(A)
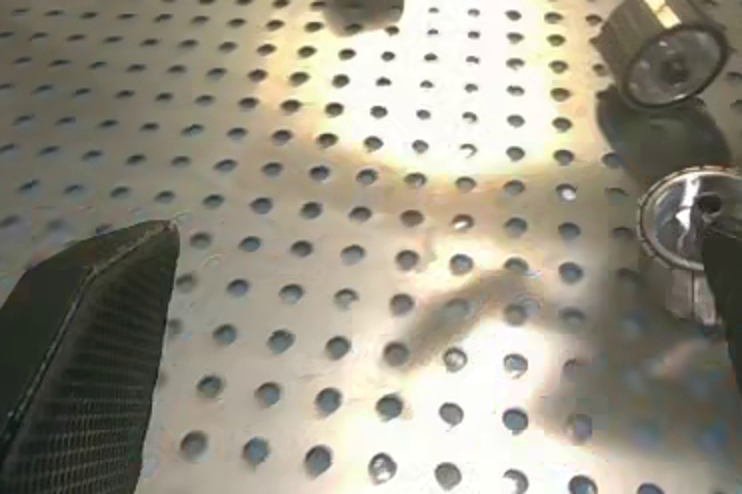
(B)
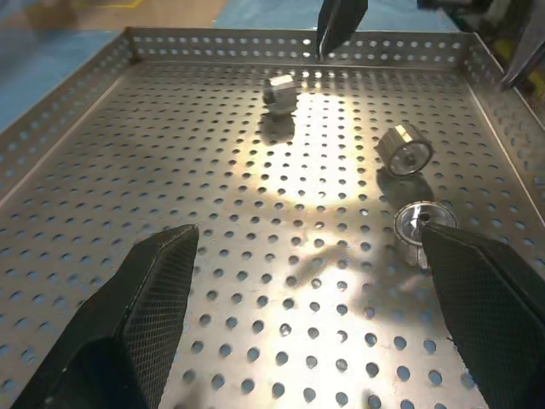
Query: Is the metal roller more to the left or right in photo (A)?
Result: Right.
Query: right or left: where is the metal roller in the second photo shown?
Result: Right.
